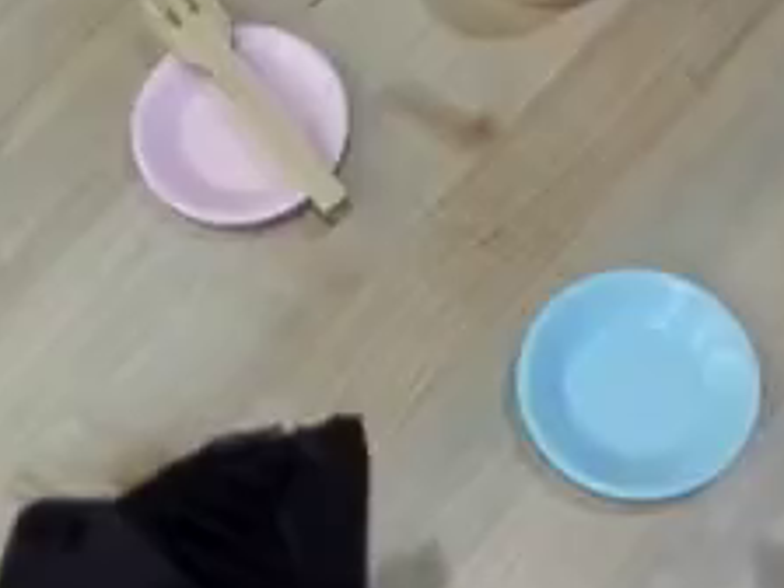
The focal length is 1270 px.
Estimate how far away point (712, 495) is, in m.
0.418
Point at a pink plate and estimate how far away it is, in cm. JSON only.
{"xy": [208, 169], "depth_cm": 46.6}
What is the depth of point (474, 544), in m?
0.421
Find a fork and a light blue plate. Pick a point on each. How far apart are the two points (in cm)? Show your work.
Fork: at (183, 12), depth ≈ 46.9 cm
Light blue plate: at (642, 365), depth ≈ 43.0 cm
Difference across the image ≈ 20.6 cm
Depth difference = 46.9 - 43.0 = 3.9 cm
Total distance = √(difference across the image² + depth difference²) = √(20.6² + 3.9²) = 21.0 cm
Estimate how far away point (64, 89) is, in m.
0.485
